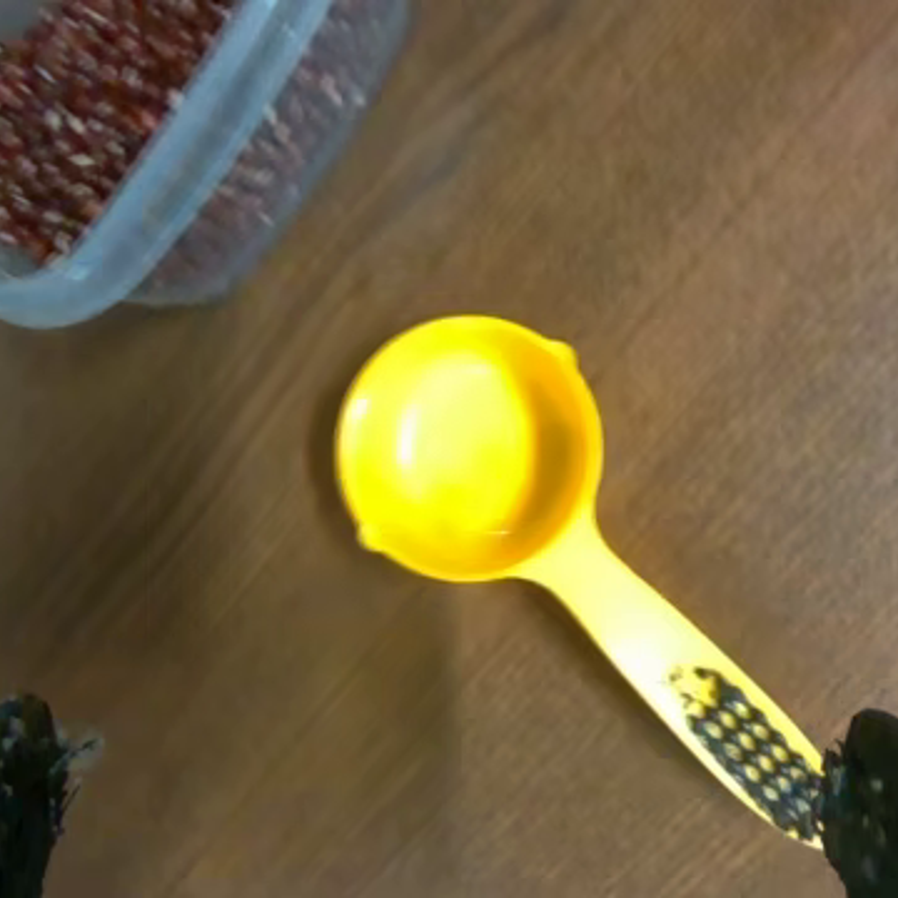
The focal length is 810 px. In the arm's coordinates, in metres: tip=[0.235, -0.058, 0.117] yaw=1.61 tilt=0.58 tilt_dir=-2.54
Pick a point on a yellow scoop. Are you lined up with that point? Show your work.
Yellow scoop: pixel (470, 420)
Spot straight below the gripper: (603, 616)
Offset right in the picture ~ -0.038 m
Offset up in the picture ~ 0.050 m
Picture right, in the arm's axes = (cos(yaw), sin(yaw)) = (cos(1.61), sin(1.61)) = (-0.039, 0.999)
Picture up, in the arm's axes = (-sin(yaw), cos(yaw)) = (-0.999, -0.039)
Move = offset right * picture right + offset up * picture up = -0.038 * (-0.039, 0.999) + 0.050 * (-0.999, -0.039) = (-0.048, -0.040) m
Goal = tip + move = (0.235, -0.058) + (-0.048, -0.040) = (0.187, -0.098) m
Distance to move = sqrt((-0.048)**2 + (-0.040)**2) = 0.062 m
Lined up (within 0.02 m)? 0.062 >= 0.02, so no
